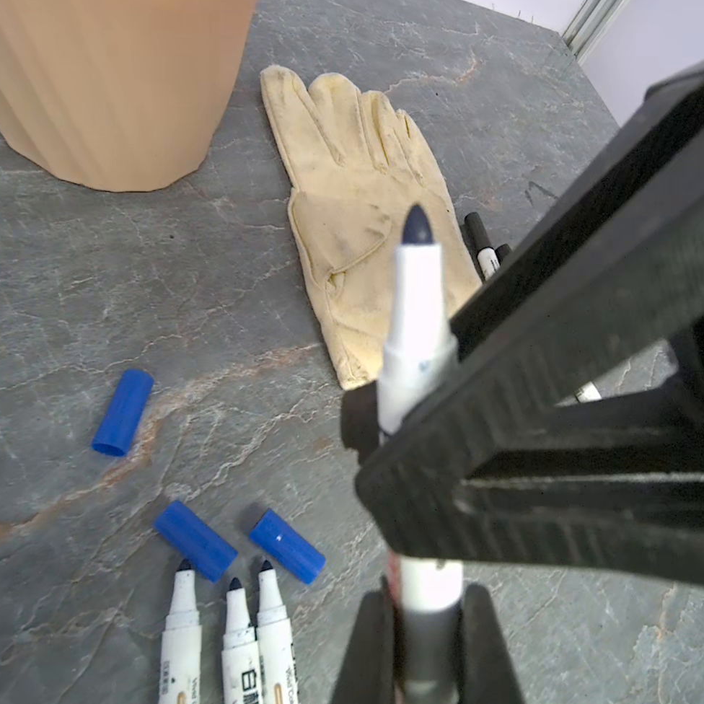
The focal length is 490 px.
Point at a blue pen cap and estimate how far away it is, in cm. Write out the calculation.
Pixel: (210, 553)
Edges: (165, 510), (226, 570)
Apparent size = √((226 − 165)² + (570 − 510)²) = 86 px
Physical size ≈ 3.4 cm
Distance = focal length × physical size ÷ apparent size = 490 × 3.4 ÷ 86 = 19.4 cm
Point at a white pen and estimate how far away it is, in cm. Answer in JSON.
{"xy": [182, 643], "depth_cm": 18.1}
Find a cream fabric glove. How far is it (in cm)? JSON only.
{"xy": [355, 150], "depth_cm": 35.6}
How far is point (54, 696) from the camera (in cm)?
16.8
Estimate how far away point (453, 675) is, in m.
0.082
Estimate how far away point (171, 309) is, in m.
0.251
